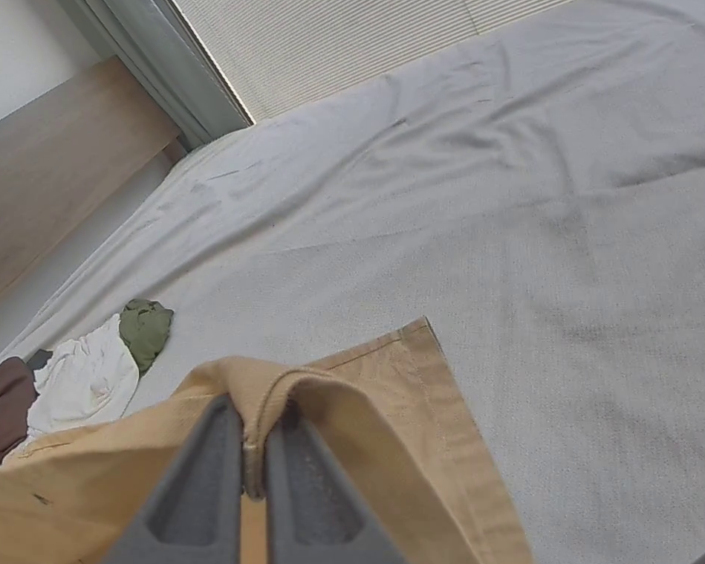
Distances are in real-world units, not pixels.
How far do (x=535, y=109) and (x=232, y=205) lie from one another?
545mm

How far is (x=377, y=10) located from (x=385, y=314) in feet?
3.19

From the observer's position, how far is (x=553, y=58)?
54.2cm

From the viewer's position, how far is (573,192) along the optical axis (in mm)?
349

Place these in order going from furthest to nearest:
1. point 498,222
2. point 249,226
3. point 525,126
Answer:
1. point 249,226
2. point 525,126
3. point 498,222

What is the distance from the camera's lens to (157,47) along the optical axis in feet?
3.17

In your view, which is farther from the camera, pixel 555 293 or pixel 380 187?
pixel 380 187

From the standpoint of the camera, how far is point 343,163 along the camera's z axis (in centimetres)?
60.7

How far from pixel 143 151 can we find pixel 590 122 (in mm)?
1259

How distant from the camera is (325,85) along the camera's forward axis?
1.14 meters

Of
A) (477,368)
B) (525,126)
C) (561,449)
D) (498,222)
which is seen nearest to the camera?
(561,449)

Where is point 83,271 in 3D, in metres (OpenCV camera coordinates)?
(-0.682, 0.000, 0.838)

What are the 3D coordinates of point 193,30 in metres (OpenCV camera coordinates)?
(-0.535, -0.884, 1.090)

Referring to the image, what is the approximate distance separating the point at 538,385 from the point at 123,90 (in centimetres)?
141.7

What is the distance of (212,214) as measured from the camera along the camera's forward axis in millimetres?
730

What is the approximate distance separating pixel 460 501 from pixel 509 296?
0.519 ft

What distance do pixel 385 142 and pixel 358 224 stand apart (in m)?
0.20

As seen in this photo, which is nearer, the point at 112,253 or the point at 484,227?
the point at 484,227

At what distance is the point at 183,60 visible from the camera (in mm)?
1021

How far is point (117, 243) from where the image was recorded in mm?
882

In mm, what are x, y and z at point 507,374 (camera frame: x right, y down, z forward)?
(107, 65, 271)

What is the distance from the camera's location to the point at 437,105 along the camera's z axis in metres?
0.62

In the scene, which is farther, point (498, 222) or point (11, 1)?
point (11, 1)
